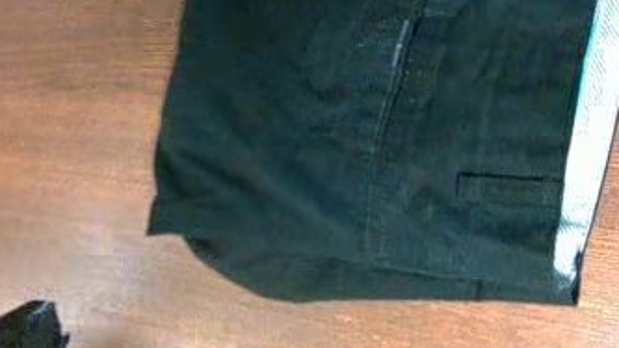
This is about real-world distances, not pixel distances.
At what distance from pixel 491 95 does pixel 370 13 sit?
0.307 ft

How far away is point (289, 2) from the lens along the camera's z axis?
15.45 inches

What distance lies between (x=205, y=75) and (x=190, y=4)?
0.054 metres

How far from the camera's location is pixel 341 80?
382 millimetres

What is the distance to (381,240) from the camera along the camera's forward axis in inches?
14.27

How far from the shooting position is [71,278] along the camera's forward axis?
0.457 metres

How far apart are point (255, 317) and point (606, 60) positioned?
26.3 centimetres

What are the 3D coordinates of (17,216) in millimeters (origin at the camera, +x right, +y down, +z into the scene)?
(-222, 31, 478)

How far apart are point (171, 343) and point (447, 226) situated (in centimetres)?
20.5

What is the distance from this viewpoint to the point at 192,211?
41.6cm

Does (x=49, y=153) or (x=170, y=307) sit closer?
(x=170, y=307)

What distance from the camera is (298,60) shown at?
0.389m

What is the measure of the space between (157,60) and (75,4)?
92 millimetres

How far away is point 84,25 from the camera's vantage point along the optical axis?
1.526 feet

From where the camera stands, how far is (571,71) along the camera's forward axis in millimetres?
322

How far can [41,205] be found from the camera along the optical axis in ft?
1.545

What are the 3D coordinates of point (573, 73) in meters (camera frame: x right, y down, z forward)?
(0.147, -0.055, 0.322)

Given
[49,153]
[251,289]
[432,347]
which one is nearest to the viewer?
[432,347]

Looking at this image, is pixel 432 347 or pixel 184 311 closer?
pixel 432 347

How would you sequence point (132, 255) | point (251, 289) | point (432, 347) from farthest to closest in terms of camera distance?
point (132, 255) > point (251, 289) > point (432, 347)

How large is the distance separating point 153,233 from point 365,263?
153mm

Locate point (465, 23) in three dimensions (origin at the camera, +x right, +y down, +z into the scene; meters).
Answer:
(0.094, -0.090, 0.349)

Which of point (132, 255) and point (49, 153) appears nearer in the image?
point (132, 255)
